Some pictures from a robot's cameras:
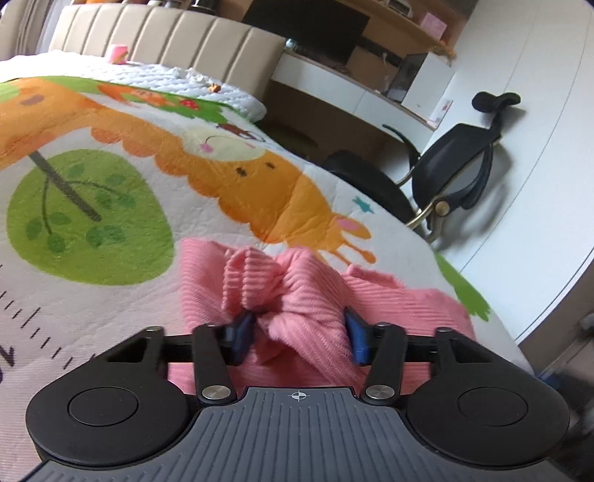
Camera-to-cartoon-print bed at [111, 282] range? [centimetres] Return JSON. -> {"answer_cm": 15.1}
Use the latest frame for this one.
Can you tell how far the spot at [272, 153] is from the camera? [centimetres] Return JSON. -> {"answer_cm": 40.2}
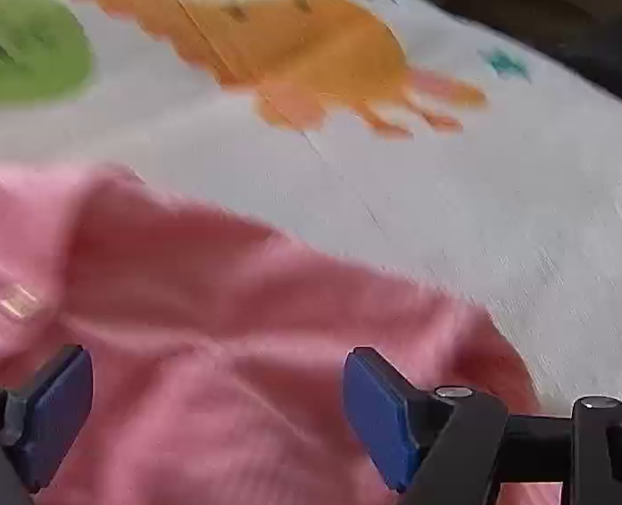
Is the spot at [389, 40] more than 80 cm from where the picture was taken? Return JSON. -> {"answer": false}
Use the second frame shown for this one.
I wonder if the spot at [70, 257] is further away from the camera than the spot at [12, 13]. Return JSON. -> {"answer": false}
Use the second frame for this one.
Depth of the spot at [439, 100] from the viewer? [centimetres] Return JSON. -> {"answer_cm": 44.9}
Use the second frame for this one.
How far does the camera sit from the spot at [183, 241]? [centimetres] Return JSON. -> {"answer_cm": 21.5}
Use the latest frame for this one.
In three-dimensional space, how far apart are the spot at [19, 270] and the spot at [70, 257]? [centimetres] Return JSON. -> {"answer_cm": 1.7}
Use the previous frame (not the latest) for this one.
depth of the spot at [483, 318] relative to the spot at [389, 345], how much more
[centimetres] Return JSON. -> {"answer_cm": 27.3}
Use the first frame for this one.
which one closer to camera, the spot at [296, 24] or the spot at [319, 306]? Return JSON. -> {"answer": "spot at [319, 306]"}
